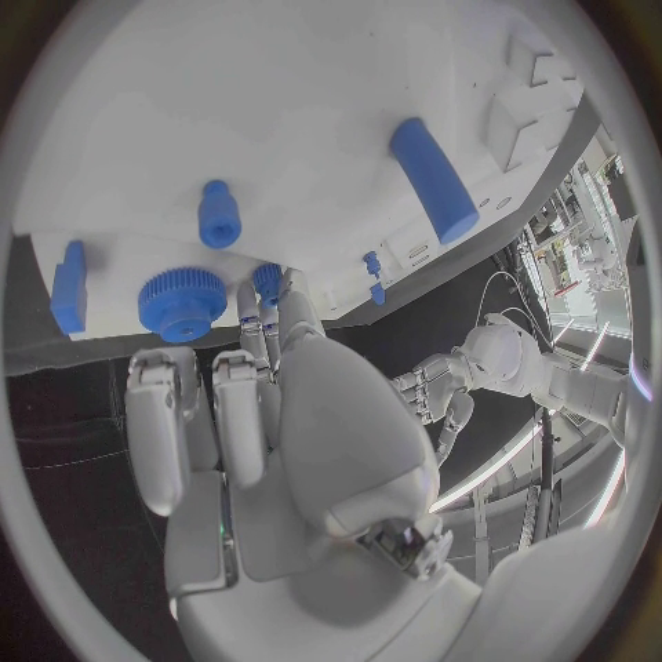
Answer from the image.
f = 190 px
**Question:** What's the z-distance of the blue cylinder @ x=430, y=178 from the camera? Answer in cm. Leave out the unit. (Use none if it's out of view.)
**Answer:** 5.9

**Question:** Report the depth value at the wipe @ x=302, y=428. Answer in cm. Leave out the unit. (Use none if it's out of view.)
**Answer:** none

